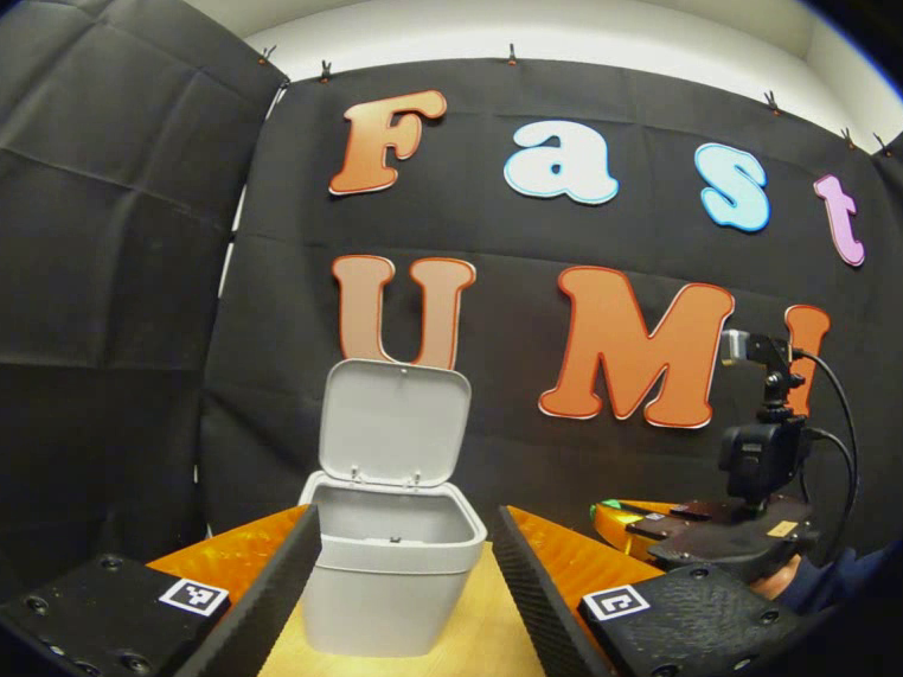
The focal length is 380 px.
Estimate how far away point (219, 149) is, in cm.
82.3
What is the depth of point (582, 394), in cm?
68.2
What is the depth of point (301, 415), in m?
0.874
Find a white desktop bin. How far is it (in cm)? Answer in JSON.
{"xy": [401, 525], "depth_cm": 54.9}
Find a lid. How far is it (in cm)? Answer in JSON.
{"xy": [395, 403], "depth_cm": 54.8}
